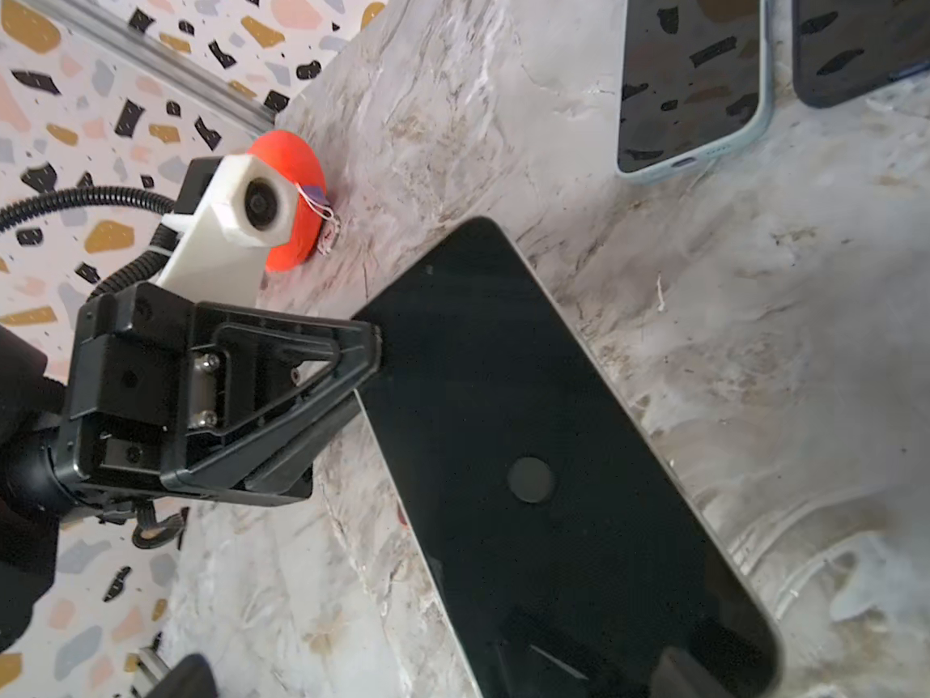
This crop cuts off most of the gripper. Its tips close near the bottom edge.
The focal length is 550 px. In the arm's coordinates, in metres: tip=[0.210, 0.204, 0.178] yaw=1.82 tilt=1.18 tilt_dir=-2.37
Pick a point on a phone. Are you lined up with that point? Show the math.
Phone: at (583, 574)
Spot straight below the gripper: (617, 675)
Gap right in the picture ~ -0.004 m
Gap up in the picture ~ 0.021 m
Picture right, in the arm's axes = (cos(yaw), sin(yaw)) = (cos(1.82), sin(1.82)) = (-0.247, 0.969)
Picture up, in the arm's axes = (-sin(yaw), cos(yaw)) = (-0.969, -0.247)
Move = gap right * picture right + gap up * picture up = -0.004 * (-0.247, 0.969) + 0.021 * (-0.969, -0.247) = (-0.019, -0.009) m
New position = tip + move = (0.210, 0.204) + (-0.019, -0.009) = (0.191, 0.195) m
Distance to move = sqrt((-0.019)**2 + (-0.009)**2) = 0.021 m
Lined up (within 0.02 m)? 0.021 >= 0.02, so no
